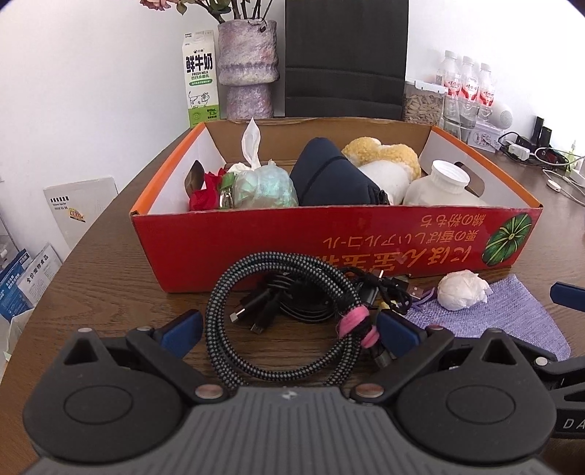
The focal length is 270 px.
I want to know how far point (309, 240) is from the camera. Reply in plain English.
Around 6.4 inches.
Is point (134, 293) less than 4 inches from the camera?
No.
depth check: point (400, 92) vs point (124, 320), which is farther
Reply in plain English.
Point (400, 92), I'd say.
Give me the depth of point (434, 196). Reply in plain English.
About 8.8 inches from the camera.
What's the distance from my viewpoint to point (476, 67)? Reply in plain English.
18.9 inches.
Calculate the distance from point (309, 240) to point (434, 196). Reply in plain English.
Somewhere around 5.6 inches.
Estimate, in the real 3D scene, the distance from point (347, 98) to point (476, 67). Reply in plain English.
Estimated: 16.2 inches.
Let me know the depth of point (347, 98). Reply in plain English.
Around 19.9 inches.
